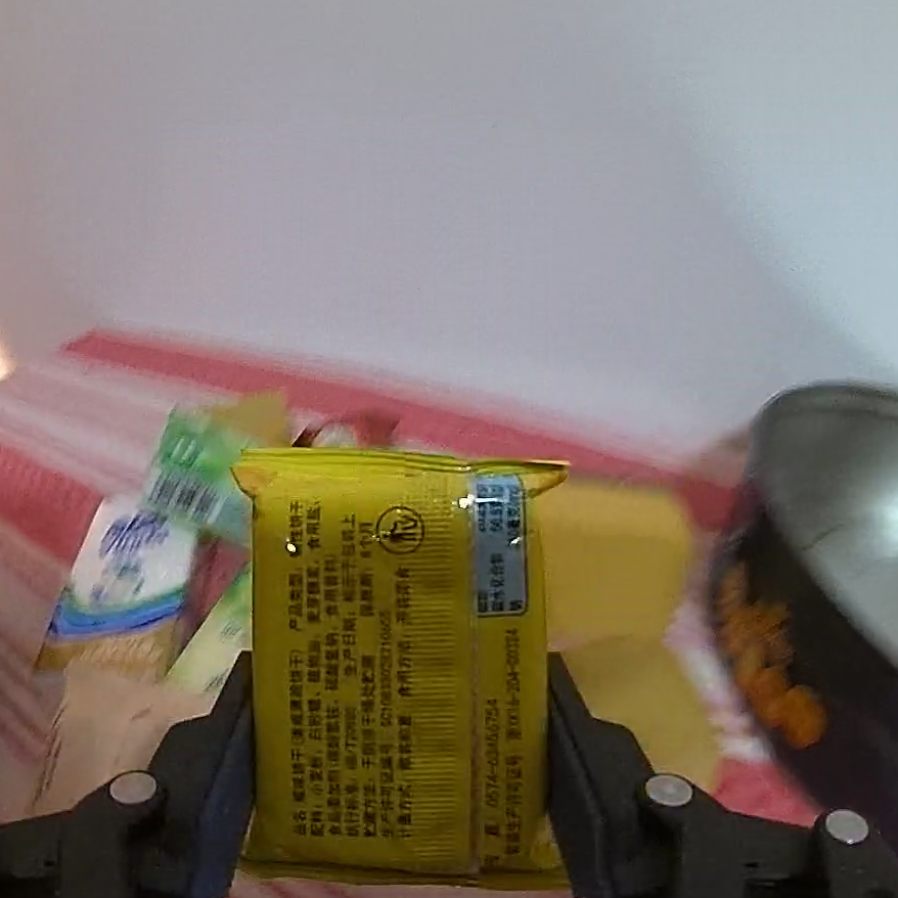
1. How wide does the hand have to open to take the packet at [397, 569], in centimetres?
Probably around 4.6cm.
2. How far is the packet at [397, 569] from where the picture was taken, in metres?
Looks like 0.099m.
